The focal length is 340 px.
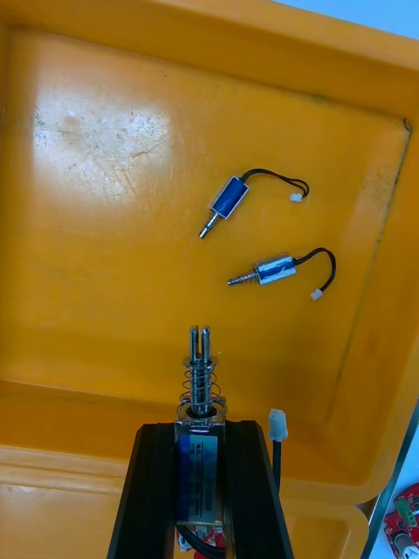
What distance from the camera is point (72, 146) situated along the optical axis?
0.25 m

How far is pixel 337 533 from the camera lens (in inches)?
10.61

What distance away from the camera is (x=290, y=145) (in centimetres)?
26.2

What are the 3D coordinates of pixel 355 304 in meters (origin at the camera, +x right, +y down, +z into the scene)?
(0.132, 0.028, 0.291)

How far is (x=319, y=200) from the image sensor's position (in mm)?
272

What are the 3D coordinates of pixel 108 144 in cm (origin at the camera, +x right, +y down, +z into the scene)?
(-6.9, -9.4, 25.4)

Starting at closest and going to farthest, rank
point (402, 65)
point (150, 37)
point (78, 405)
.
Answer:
1. point (402, 65)
2. point (150, 37)
3. point (78, 405)

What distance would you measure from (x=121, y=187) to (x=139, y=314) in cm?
10.2

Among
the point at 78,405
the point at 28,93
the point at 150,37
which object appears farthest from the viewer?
the point at 78,405

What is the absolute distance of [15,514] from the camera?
30.9cm

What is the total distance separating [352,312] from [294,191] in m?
0.12

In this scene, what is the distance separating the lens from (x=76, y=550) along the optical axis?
0.32 meters

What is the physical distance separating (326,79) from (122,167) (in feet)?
0.51

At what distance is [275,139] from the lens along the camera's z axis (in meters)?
0.26

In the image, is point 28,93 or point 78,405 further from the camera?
point 78,405

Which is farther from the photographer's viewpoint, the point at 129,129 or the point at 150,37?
the point at 129,129

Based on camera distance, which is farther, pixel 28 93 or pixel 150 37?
pixel 28 93

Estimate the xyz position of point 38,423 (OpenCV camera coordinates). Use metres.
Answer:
(-0.121, 0.113, 0.253)

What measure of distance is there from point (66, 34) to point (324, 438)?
1.229 feet

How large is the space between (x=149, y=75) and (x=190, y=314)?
0.603 feet

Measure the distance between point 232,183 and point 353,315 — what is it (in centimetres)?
15.4

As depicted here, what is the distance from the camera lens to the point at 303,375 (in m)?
0.30

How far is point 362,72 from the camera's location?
0.21 meters
